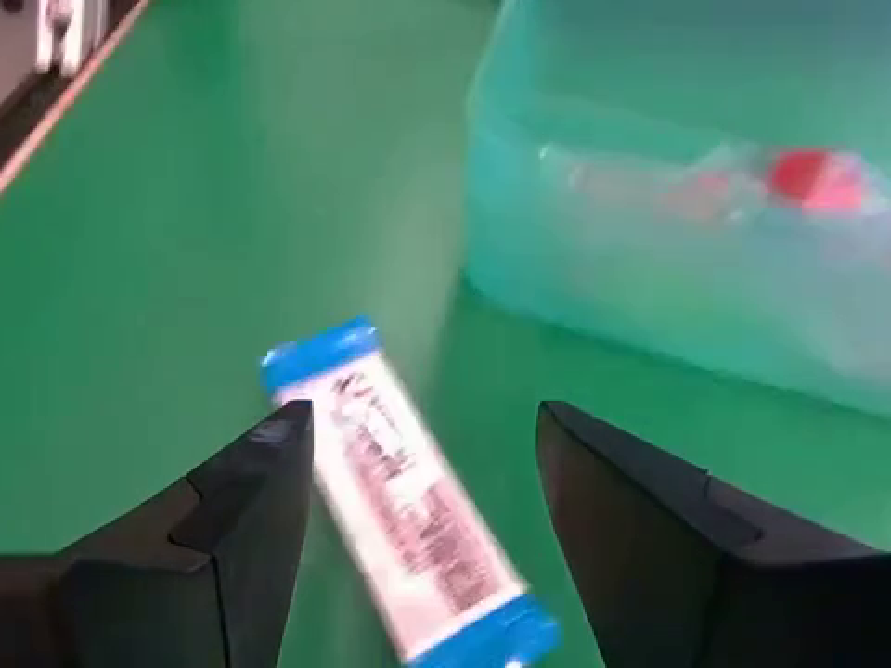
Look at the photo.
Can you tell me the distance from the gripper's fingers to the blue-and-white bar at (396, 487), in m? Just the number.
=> 0.038
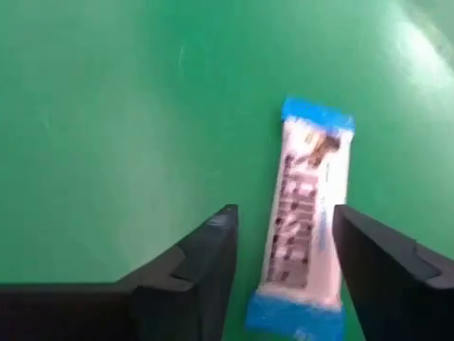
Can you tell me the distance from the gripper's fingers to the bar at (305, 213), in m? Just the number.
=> 0.013
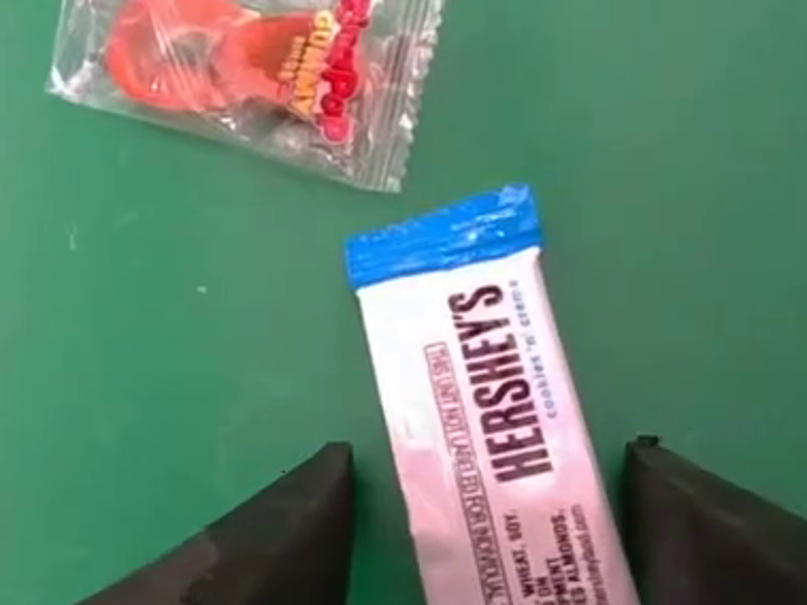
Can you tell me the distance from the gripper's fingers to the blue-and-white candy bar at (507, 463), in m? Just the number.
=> 0.012
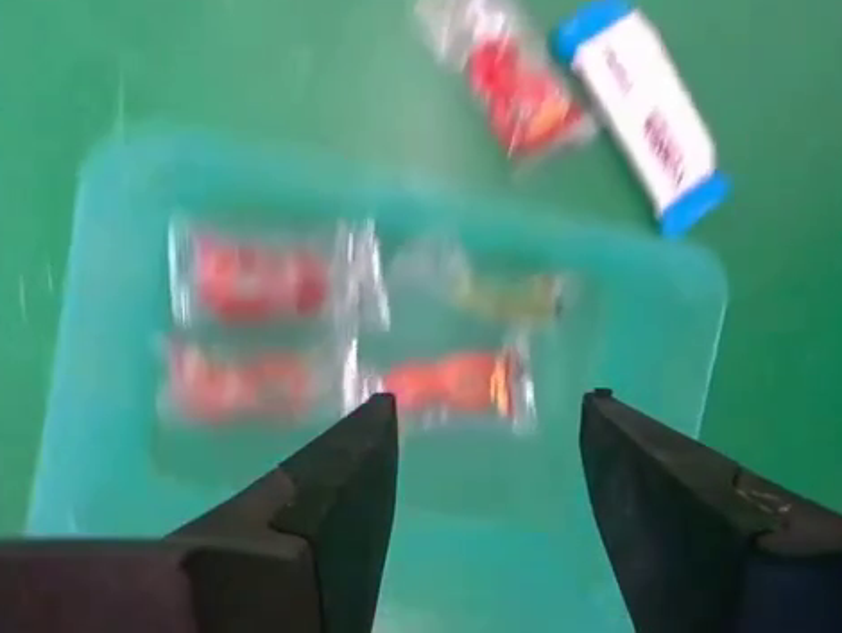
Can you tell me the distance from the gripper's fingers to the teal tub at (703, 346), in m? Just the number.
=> 0.181
